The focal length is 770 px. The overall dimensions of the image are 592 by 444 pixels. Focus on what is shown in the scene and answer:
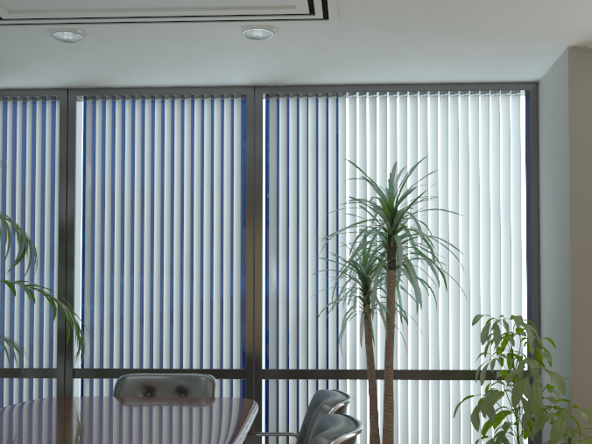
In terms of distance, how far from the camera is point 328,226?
246 inches

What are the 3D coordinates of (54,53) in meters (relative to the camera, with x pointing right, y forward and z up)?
(-1.68, 5.52, 1.16)

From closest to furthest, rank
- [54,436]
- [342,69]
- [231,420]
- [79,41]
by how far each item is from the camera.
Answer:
[54,436] < [231,420] < [79,41] < [342,69]

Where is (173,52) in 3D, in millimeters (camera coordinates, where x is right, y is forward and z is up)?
(-842, 5458, 1168)

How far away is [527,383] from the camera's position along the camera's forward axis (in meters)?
4.67

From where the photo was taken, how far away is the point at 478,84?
6143 mm

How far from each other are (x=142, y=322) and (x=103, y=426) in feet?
9.39

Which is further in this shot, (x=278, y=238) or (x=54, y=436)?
(x=278, y=238)

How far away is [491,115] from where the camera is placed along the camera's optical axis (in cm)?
624

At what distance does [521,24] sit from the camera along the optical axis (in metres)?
4.86

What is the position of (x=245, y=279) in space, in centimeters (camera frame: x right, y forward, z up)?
(-41, 628, -47)

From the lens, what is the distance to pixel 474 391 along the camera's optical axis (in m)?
6.02

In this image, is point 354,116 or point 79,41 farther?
point 354,116

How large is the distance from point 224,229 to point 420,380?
78.6 inches

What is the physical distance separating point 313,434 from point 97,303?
3609 mm

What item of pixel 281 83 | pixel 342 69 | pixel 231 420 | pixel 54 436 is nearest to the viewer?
pixel 54 436

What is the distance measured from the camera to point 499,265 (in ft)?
19.9

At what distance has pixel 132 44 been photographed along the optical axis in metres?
5.30

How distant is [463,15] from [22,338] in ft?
14.0

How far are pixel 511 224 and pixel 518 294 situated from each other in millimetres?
566

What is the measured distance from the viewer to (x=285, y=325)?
6155mm

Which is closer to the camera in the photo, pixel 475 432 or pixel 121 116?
pixel 475 432

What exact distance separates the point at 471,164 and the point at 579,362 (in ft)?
6.18
